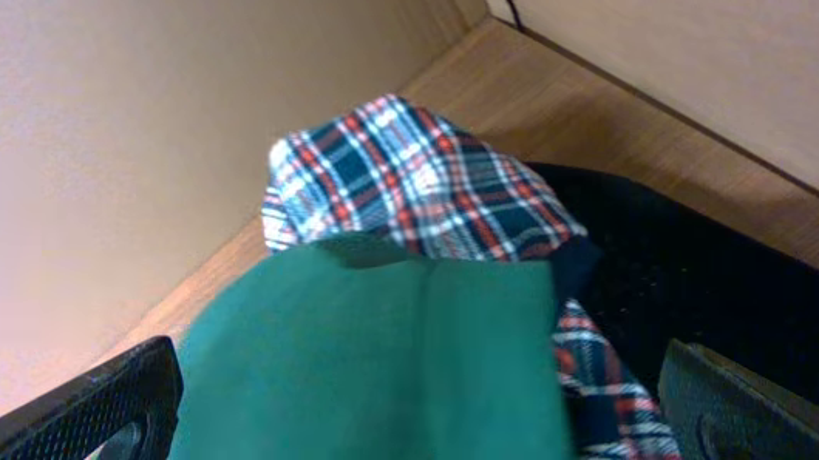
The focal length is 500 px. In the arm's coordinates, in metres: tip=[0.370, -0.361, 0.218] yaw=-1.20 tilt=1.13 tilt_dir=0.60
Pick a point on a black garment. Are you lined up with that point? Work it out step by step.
Black garment: at (693, 284)
Spot straight below the gripper: (520, 422)
Offset right in the image ≈ 0.059 m
Offset up in the image ≈ 0.089 m
Image right, in the arm's axes = (cos(yaw), sin(yaw)) = (cos(-1.20), sin(-1.20)) = (0.362, -0.932)
Image up, in the arm's axes = (-sin(yaw), cos(yaw)) = (0.932, 0.362)
Move = offset right × image right + offset up × image up = 0.059 × (0.362, -0.932) + 0.089 × (0.932, 0.362) = (0.104, -0.023) m
New position = tip + move = (0.370, -0.361) + (0.104, -0.023) = (0.474, -0.384) m
Distance to move = √(0.104² + (-0.023)²) = 0.107 m
Lined up (within 0.02 m)? 0.107 ≥ 0.02, so no
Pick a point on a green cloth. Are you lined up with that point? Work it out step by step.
Green cloth: at (367, 352)
Spot straight below the gripper: (520, 422)
Offset right in the image ≈ -0.042 m
Offset up in the image ≈ 0.021 m
Image right, in the arm's axes = (cos(yaw), sin(yaw)) = (cos(-1.20), sin(-1.20)) = (0.362, -0.932)
Image up, in the arm's axes = (-sin(yaw), cos(yaw)) = (0.932, 0.362)
Move = offset right × image right + offset up × image up = -0.042 × (0.362, -0.932) + 0.021 × (0.932, 0.362) = (0.004, 0.047) m
New position = tip + move = (0.370, -0.361) + (0.004, 0.047) = (0.374, -0.314) m
Distance to move = √(0.004² + 0.047²) = 0.047 m
Lined up (within 0.02 m)? 0.047 ≥ 0.02, so no
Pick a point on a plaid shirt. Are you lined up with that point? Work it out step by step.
Plaid shirt: at (391, 175)
Spot straight below the gripper: (520, 422)
Offset right in the image ≈ -0.082 m
Offset up in the image ≈ 0.151 m
Image right, in the arm's axes = (cos(yaw), sin(yaw)) = (cos(-1.20), sin(-1.20)) = (0.362, -0.932)
Image up, in the arm's axes = (-sin(yaw), cos(yaw)) = (0.932, 0.362)
Move = offset right × image right + offset up × image up = -0.082 × (0.362, -0.932) + 0.151 × (0.932, 0.362) = (0.111, 0.131) m
New position = tip + move = (0.370, -0.361) + (0.111, 0.131) = (0.481, -0.230) m
Distance to move = √(0.111² + 0.131²) = 0.172 m
Lined up (within 0.02 m)? 0.172 ≥ 0.02, so no
